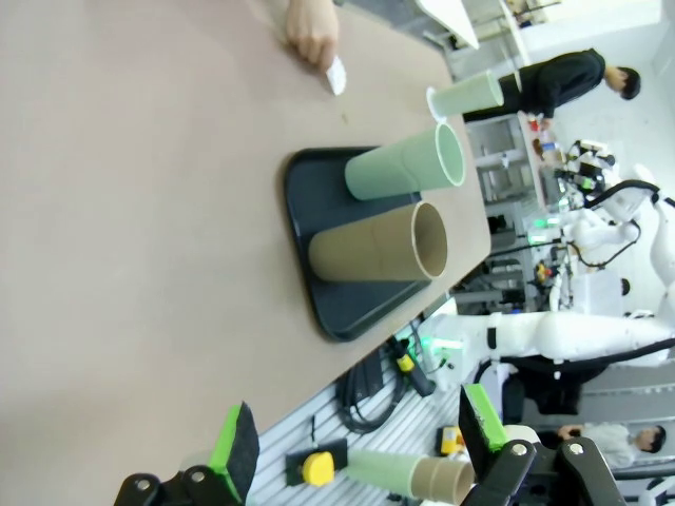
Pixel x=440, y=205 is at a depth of 32 inches.
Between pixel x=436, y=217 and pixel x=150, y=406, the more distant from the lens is pixel x=436, y=217.
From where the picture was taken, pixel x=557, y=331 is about 30 inches away.
